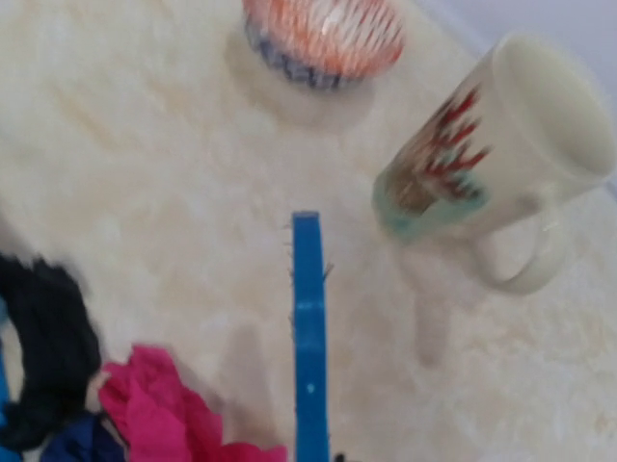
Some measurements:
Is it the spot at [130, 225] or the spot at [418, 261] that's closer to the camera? spot at [130, 225]
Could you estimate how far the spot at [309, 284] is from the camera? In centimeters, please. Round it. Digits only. 12
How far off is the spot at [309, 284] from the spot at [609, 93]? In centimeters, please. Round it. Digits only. 46
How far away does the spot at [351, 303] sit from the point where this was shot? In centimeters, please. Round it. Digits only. 30
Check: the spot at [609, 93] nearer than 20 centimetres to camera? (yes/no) No.
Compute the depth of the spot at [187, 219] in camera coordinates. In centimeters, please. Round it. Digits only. 28
